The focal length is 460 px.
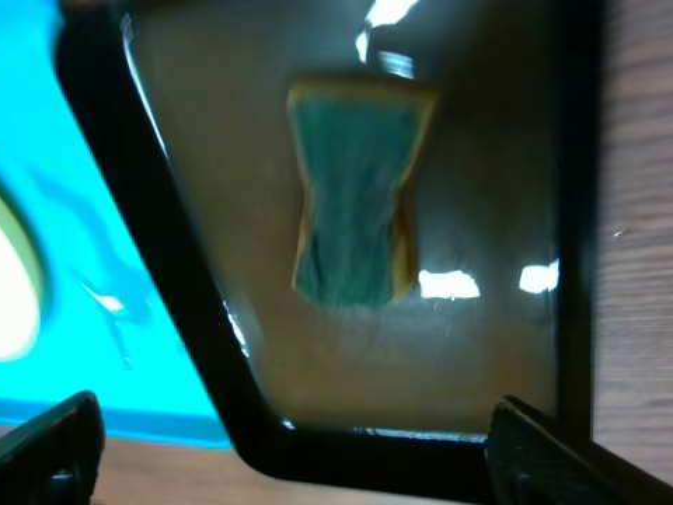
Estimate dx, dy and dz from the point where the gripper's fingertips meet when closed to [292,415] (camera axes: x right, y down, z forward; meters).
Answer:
(-0.021, 0.075, 0.208)

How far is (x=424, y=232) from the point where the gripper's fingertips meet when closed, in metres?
0.13

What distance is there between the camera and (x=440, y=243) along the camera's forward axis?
21.3cm

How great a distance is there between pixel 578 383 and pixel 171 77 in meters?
0.24

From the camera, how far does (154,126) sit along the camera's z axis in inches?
8.20

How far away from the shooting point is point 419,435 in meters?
0.28

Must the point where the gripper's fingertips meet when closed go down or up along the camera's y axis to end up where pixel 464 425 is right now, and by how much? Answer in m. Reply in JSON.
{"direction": "down", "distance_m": 0.067}

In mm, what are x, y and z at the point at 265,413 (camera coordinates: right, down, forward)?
(-48, 108, 304)

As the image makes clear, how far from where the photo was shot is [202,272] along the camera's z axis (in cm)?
24.5

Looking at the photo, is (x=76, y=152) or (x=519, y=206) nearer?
(x=519, y=206)

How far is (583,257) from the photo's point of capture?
20.4cm

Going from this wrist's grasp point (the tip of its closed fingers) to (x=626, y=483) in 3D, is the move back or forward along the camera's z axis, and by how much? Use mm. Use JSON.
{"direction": "back", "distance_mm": 31}

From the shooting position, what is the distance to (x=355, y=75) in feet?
0.59

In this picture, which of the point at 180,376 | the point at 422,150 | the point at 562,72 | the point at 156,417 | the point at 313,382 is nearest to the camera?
the point at 562,72

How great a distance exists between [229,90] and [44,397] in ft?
1.11

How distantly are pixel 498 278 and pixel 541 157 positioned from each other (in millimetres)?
59

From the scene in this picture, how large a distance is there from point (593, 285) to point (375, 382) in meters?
0.12

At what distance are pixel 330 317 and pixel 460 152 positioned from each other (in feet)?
0.37

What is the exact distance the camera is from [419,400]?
0.885 ft

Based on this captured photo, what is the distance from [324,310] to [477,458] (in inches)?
5.09

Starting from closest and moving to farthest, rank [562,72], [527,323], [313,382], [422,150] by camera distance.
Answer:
[562,72], [422,150], [527,323], [313,382]

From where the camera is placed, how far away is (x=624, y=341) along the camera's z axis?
223mm

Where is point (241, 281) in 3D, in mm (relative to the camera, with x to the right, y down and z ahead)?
(-53, 16, 249)

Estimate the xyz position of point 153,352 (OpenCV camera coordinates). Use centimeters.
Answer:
(-12.6, 6.9, 30.2)

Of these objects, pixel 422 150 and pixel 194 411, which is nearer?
pixel 422 150

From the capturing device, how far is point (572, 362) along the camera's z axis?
9.12 inches

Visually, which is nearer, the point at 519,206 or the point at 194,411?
the point at 519,206
